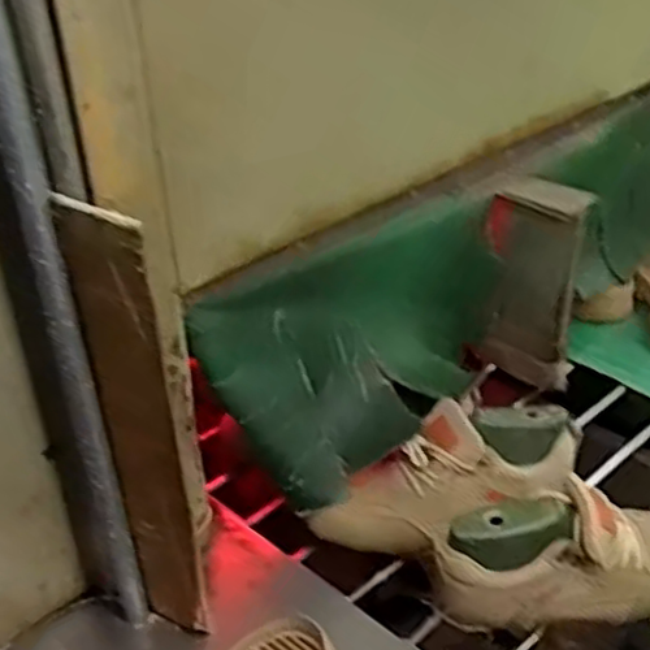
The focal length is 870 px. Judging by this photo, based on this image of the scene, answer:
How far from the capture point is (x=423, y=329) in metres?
0.854

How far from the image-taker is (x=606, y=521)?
2.226 ft

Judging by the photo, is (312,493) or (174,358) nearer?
(174,358)

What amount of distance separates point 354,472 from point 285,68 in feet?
1.147

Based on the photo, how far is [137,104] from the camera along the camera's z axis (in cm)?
55.2

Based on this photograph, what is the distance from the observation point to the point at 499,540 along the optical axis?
26.58 inches

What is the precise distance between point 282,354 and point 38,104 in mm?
322

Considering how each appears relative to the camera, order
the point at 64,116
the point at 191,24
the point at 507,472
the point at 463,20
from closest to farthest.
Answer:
the point at 64,116 → the point at 191,24 → the point at 507,472 → the point at 463,20

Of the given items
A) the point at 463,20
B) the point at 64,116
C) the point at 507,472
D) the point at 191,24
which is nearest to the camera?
the point at 64,116

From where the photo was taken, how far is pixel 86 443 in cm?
59.9

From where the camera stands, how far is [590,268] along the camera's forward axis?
1.072 metres

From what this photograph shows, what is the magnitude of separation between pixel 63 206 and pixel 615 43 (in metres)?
0.713

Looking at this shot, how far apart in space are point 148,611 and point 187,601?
52mm

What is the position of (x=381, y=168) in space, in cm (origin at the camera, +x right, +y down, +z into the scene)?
(5.6, -15.2, 88.4)

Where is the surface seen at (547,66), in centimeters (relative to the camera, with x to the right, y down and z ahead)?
(23.4, -26.7, 94.8)

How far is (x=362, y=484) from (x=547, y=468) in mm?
171

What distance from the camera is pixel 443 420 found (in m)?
0.783

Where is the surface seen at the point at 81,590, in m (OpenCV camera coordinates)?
(-0.200, 0.218, 0.691)

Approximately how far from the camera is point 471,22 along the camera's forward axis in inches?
33.66

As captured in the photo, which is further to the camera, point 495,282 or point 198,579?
point 495,282

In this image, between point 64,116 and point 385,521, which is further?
point 385,521

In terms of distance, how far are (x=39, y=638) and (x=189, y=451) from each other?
191 mm

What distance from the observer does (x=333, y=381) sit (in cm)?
79.9
